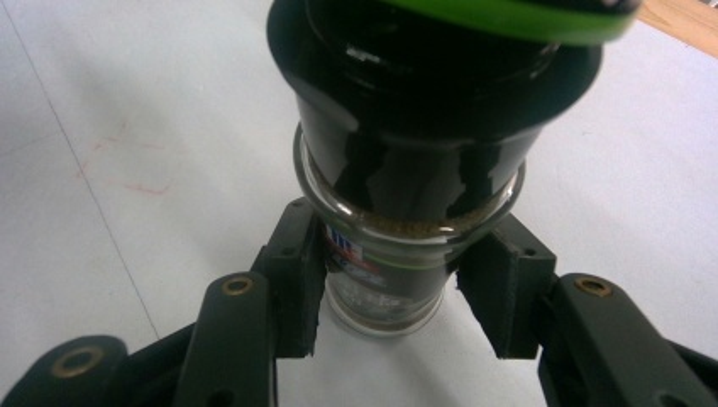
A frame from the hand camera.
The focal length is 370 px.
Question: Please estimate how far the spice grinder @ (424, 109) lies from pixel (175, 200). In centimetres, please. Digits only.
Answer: 14.2

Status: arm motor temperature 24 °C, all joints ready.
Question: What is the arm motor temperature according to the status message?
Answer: The arm motor temperature is 24 °C.

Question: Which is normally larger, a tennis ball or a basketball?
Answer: A basketball is normally larger than a tennis ball.

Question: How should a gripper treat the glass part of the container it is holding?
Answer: It should grip firmly enough to prevent slipping but gently enough not to crack the glass.

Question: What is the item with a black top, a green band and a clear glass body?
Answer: It is a spice jar that looks like a grinder.

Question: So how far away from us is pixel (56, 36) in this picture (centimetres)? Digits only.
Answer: 20.8

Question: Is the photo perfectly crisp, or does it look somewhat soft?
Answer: It looks somewhat soft and slightly blurry rather than perfectly crisp.

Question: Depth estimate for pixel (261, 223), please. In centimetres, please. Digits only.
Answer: 14.6

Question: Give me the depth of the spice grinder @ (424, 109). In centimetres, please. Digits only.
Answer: 3.5

